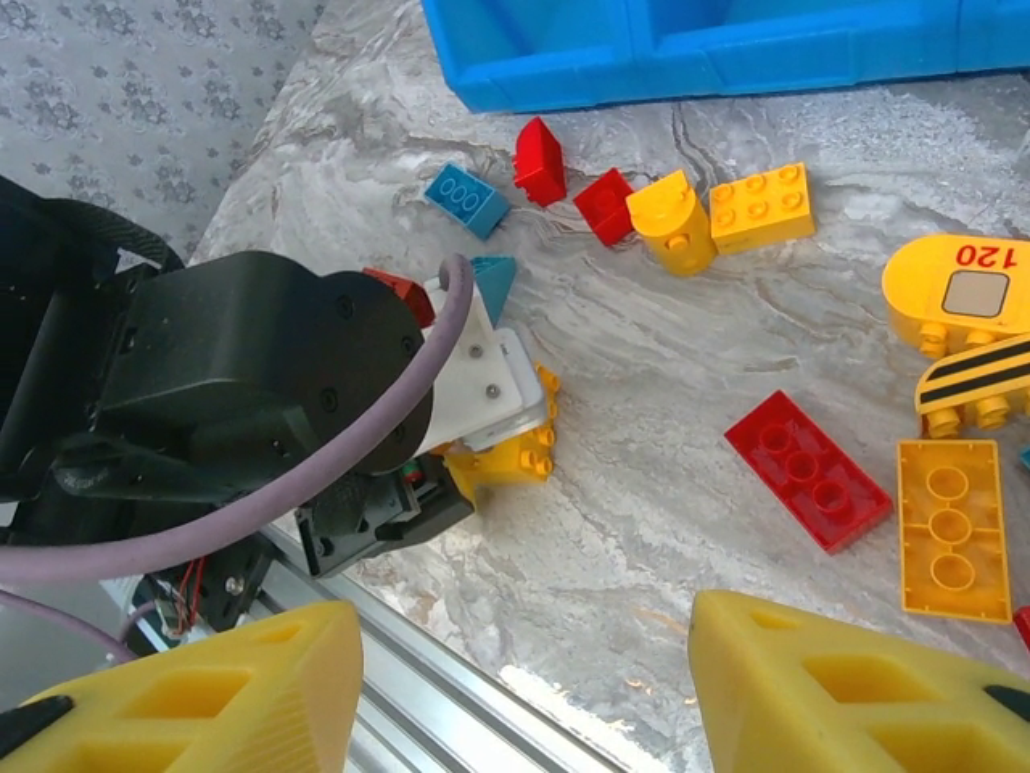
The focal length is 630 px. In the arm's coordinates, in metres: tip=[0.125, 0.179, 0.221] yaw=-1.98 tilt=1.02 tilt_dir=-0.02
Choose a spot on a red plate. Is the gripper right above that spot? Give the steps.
Red plate: at (808, 469)
Going straight down, the gripper lands at: (803, 668)
Offset right in the image ≈ 0.021 m
Offset up in the image ≈ 0.075 m
Image right, in the arm's axes = (cos(yaw), sin(yaw)) = (cos(-1.98), sin(-1.98)) = (-0.398, -0.917)
Image up, in the arm's axes = (-sin(yaw), cos(yaw)) = (0.917, -0.398)
Move = offset right × image right + offset up × image up = 0.021 × (-0.398, -0.917) + 0.075 × (0.917, -0.398) = (0.060, -0.049) m
Goal = tip + move = (0.125, 0.179) + (0.060, -0.049) = (0.185, 0.130) m
Length of the move = √(0.060² + (-0.049)²) = 0.077 m
Lined up (within 0.02 m)? 0.077 ≥ 0.02, so no
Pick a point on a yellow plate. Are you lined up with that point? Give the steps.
Yellow plate: at (951, 529)
Going straight down, the gripper lands at: (803, 668)
Offset right in the image ≈ 0.063 m
Offset up in the image ≈ 0.043 m
Image right, in the arm's axes = (cos(yaw), sin(yaw)) = (cos(-1.98), sin(-1.98)) = (-0.398, -0.917)
Image up, in the arm's axes = (-sin(yaw), cos(yaw)) = (0.917, -0.398)
Move = offset right × image right + offset up × image up = 0.063 × (-0.398, -0.917) + 0.043 × (0.917, -0.398) = (0.014, -0.075) m
Goal = tip + move = (0.125, 0.179) + (0.014, -0.075) = (0.139, 0.104) m
Length of the move = √(0.014² + (-0.075)²) = 0.076 m
Lined up (within 0.02 m)? 0.076 ≥ 0.02, so no
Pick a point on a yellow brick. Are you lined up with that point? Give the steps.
Yellow brick: at (762, 206)
Going straight down, the gripper lands at: (803, 668)
Offset right in the image ≈ 0.030 m, ignoring height (the point only appears left of the landing spot because of the viewpoint)
Offset up in the image ≈ 0.210 m
Image right, in the arm's axes = (cos(yaw), sin(yaw)) = (cos(-1.98), sin(-1.98)) = (-0.398, -0.917)
Image up, in the arm's axes = (-sin(yaw), cos(yaw)) = (0.917, -0.398)
Move = offset right × image right + offset up × image up = 0.030 × (-0.398, -0.917) + 0.210 × (0.917, -0.398) = (0.181, -0.111) m
Goal = tip + move = (0.125, 0.179) + (0.181, -0.111) = (0.306, 0.068) m
Length of the move = √(0.181² + (-0.111)²) = 0.212 m
Lined up (within 0.02 m)? 0.212 ≥ 0.02, so no
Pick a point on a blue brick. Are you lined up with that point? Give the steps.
Blue brick: at (467, 200)
Going straight down, the gripper lands at: (803, 668)
Offset right in the image ≈ -0.151 m
Offset up in the image ≈ 0.304 m
Image right, in the arm's axes = (cos(yaw), sin(yaw)) = (cos(-1.98), sin(-1.98)) = (-0.398, -0.917)
Image up, in the arm's axes = (-sin(yaw), cos(yaw)) = (0.917, -0.398)
Move = offset right × image right + offset up × image up = -0.151 × (-0.398, -0.917) + 0.304 × (0.917, -0.398) = (0.339, 0.017) m
Goal = tip + move = (0.125, 0.179) + (0.339, 0.017) = (0.464, 0.196) m
Length of the move = √(0.339² + 0.017²) = 0.339 m
Lined up (within 0.02 m)? 0.339 ≥ 0.02, so no
